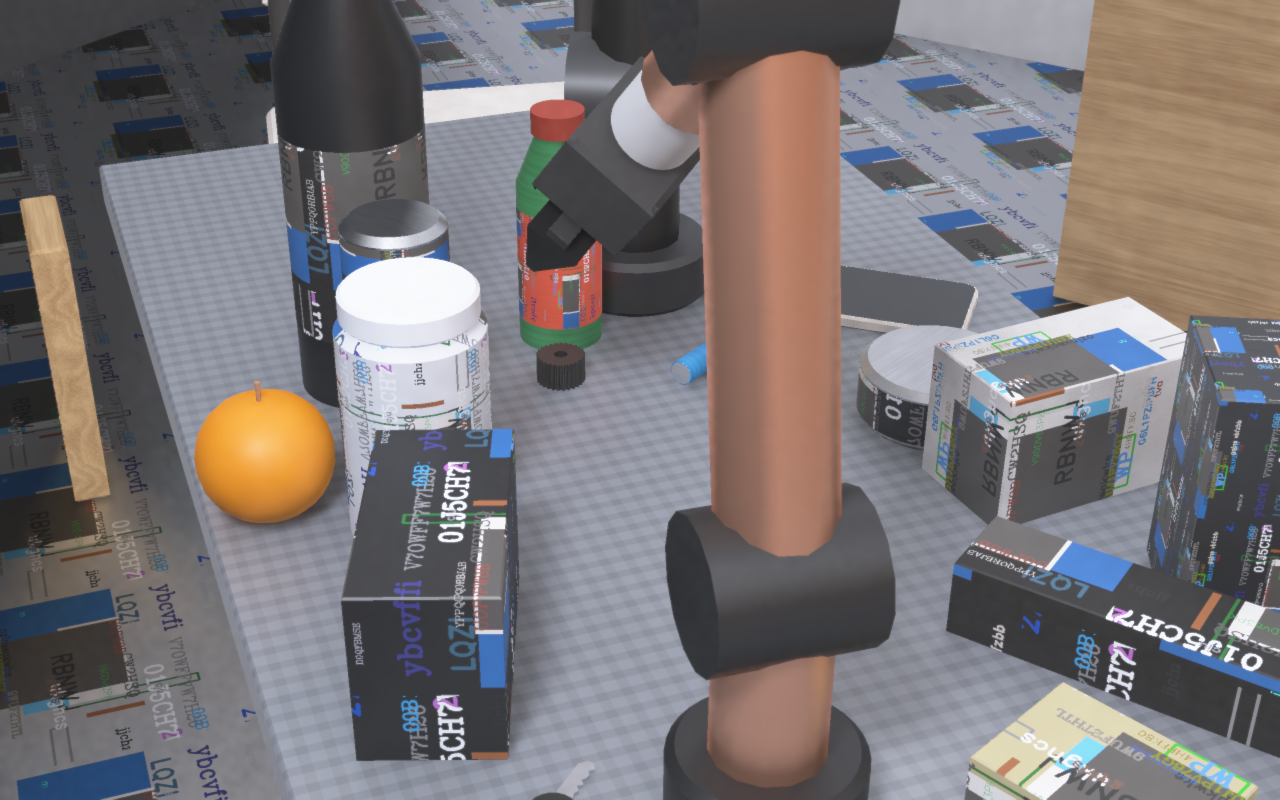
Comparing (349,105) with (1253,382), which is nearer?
(1253,382)

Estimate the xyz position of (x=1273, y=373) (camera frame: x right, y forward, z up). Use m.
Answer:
(0.266, 0.742, 0.011)

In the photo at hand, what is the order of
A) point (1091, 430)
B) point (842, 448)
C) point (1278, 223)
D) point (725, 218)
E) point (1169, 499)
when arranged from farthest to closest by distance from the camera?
1. point (1278, 223)
2. point (842, 448)
3. point (1091, 430)
4. point (1169, 499)
5. point (725, 218)

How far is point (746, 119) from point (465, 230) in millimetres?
622

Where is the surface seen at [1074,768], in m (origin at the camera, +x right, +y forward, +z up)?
(0.168, 0.682, -0.142)

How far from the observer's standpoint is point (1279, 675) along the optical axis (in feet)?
2.334

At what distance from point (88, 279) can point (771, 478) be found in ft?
7.938

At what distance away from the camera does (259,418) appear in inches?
32.93

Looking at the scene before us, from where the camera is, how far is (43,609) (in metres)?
2.078

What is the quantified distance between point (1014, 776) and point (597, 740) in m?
0.170

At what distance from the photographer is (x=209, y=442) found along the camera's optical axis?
83.8 centimetres

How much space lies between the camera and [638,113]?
0.777 meters

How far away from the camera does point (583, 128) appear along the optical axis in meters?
0.796

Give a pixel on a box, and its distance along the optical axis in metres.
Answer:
(434, 597), 0.679 metres

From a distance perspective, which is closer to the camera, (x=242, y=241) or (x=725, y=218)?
(x=725, y=218)

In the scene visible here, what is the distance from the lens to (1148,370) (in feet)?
2.822

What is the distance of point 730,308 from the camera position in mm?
584

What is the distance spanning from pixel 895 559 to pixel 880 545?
23.1cm
